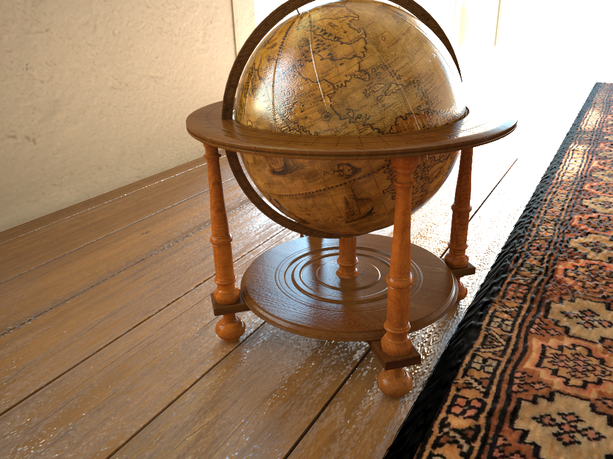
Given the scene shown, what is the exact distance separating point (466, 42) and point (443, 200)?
13.5 m

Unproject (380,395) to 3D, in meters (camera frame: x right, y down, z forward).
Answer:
(0.28, 0.59, 2.02)

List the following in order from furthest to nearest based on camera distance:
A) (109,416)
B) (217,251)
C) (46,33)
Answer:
(46,33), (217,251), (109,416)

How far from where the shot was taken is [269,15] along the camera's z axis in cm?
190

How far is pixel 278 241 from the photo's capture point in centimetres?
336

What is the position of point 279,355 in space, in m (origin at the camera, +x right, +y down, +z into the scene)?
(-0.12, 0.49, 2.27)

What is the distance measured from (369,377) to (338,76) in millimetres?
1166

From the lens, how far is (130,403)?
2.03m

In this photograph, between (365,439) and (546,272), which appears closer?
(365,439)

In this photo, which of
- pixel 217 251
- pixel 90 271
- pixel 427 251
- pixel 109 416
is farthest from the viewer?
pixel 90 271

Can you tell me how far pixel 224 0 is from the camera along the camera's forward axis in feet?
16.9

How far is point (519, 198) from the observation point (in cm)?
395

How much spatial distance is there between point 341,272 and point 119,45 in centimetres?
296

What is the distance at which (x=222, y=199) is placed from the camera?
2124 mm

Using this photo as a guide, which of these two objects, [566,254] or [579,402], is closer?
[579,402]

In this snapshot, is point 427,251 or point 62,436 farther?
point 427,251

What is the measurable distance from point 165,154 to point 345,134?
3464 mm

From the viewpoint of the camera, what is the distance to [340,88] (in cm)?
169

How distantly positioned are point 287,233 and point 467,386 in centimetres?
174

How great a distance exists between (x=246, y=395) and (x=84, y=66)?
3.06 meters

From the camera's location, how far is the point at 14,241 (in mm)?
3474

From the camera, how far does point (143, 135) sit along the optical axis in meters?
4.58

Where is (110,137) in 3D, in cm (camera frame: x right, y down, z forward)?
(-158, -83, 428)
